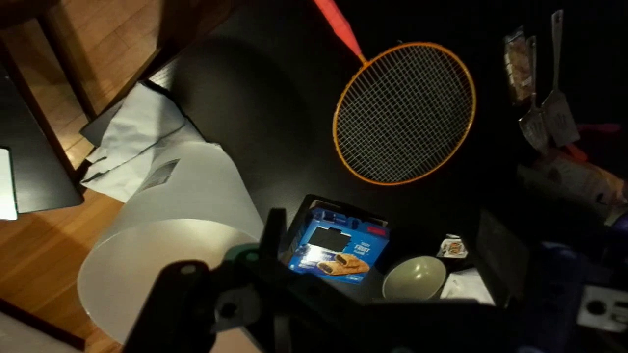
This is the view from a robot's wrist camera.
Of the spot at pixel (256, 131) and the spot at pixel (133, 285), the spot at pixel (133, 285) is higher.
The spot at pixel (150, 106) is 0.02 metres above the table.
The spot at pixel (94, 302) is 0.34 metres above the table.
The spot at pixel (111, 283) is 0.34 metres above the table.
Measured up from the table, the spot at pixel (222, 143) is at 0.00 metres.
